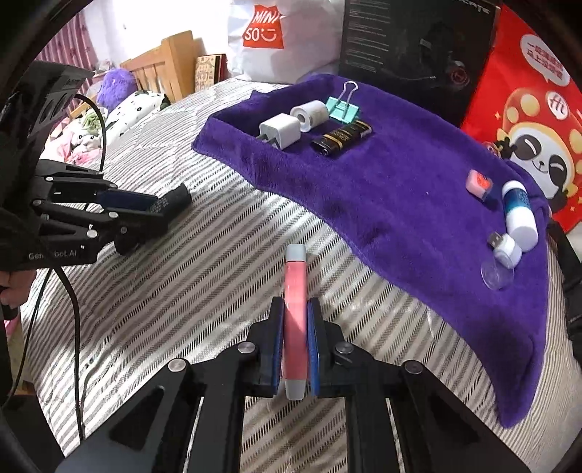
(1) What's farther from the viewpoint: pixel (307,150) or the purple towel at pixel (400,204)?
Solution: pixel (307,150)
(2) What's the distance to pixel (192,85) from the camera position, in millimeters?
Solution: 620
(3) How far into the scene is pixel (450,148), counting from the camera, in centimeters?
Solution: 20.1
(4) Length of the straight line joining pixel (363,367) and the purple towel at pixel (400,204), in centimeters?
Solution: 13.7
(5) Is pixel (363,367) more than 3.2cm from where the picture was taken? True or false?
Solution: True.
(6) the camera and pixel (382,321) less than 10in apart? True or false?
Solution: True.
